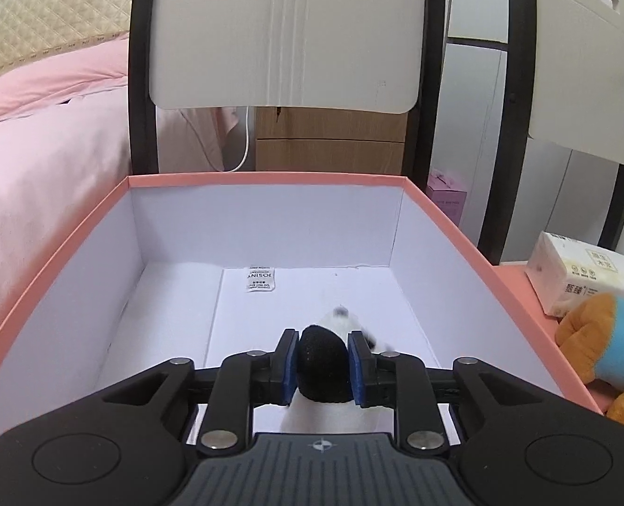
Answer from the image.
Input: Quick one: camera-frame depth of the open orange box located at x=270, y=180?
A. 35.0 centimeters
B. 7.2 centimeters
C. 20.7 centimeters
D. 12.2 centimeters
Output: A
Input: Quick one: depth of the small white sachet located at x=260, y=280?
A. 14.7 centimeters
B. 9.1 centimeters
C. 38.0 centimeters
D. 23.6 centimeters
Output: C
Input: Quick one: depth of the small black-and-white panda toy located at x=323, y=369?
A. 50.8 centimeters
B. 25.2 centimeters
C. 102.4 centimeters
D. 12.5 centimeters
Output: D
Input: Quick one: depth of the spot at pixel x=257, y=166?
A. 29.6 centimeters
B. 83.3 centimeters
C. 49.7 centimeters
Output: B
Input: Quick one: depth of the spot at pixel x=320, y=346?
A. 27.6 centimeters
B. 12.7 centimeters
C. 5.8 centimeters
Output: B
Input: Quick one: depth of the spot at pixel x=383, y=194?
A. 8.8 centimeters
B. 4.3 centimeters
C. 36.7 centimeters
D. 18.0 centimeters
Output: C
